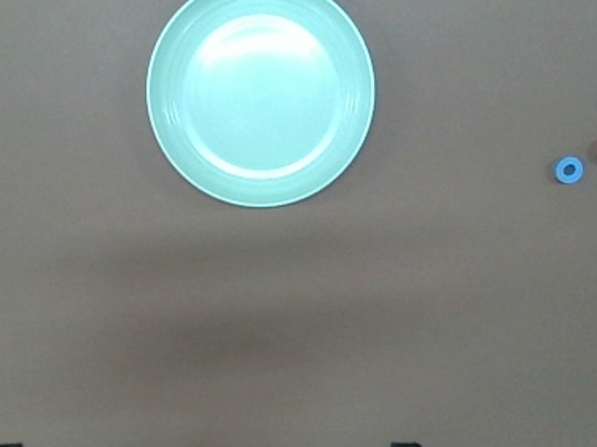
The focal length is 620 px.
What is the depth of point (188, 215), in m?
0.583
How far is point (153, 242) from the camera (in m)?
0.588
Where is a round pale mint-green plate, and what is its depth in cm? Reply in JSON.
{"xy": [260, 70], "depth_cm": 55.0}
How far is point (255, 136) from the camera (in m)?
0.561
